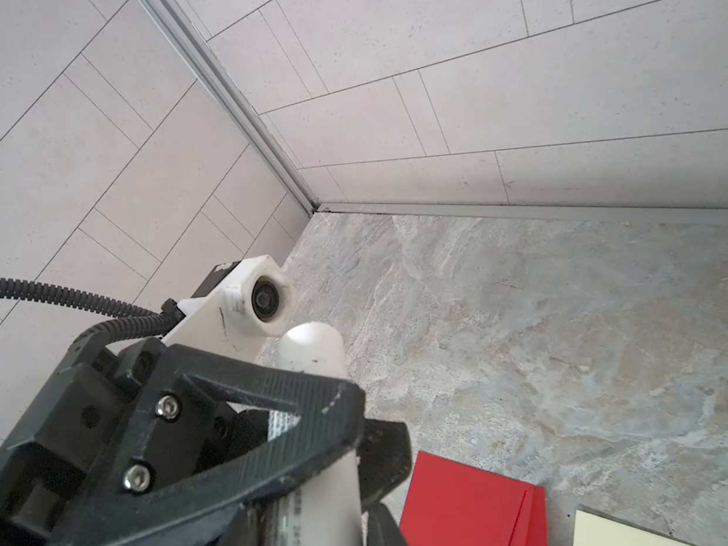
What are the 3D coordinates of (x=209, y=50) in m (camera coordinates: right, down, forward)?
(-0.256, -0.339, 0.638)

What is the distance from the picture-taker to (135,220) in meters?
0.604

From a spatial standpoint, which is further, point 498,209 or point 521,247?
point 498,209

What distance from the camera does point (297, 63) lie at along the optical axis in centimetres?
58.1

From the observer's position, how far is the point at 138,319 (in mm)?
152

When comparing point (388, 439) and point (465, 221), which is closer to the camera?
point (388, 439)

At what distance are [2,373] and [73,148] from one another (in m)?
0.327

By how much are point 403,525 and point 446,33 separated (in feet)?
1.581

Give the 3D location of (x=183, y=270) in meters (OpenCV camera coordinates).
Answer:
(-0.330, -0.004, 0.673)

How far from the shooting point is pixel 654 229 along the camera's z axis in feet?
1.527

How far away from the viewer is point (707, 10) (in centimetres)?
35.8

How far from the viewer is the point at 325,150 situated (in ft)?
2.320

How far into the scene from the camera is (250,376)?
112 mm

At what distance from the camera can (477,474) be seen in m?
0.391

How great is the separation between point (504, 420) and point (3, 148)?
2.270ft

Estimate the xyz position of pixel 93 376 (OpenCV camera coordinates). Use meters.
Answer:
(-0.088, 0.031, 0.114)

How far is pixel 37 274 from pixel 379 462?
0.629 m

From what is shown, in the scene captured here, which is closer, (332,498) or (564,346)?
(332,498)

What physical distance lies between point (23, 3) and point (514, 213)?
0.694 metres

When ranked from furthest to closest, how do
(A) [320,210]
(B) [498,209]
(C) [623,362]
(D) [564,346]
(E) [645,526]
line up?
(A) [320,210], (B) [498,209], (D) [564,346], (C) [623,362], (E) [645,526]

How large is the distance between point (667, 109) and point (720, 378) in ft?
0.748

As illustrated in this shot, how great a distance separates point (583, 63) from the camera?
0.423 meters

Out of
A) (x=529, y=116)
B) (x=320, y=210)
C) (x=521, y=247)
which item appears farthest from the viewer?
(x=320, y=210)
